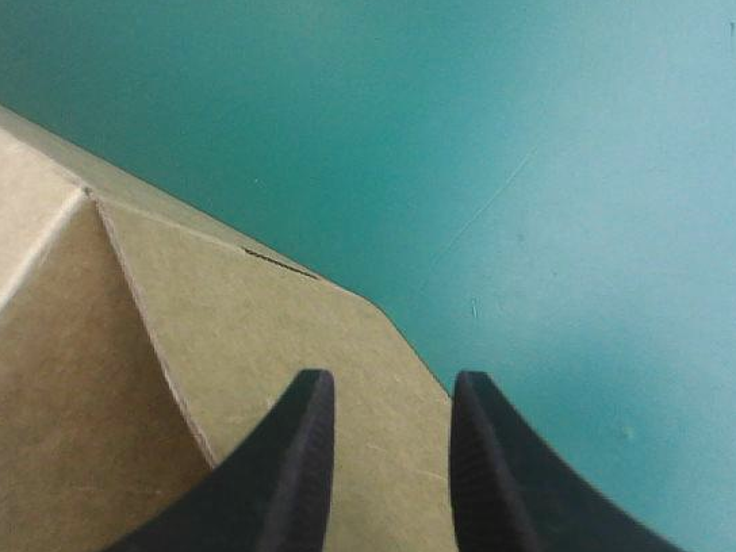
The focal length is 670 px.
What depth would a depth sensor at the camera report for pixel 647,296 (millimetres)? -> 258
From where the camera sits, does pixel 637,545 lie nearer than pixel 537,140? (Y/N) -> Y
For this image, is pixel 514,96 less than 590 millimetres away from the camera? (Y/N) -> Y
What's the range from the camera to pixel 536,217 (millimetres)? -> 275
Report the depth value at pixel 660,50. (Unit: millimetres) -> 267
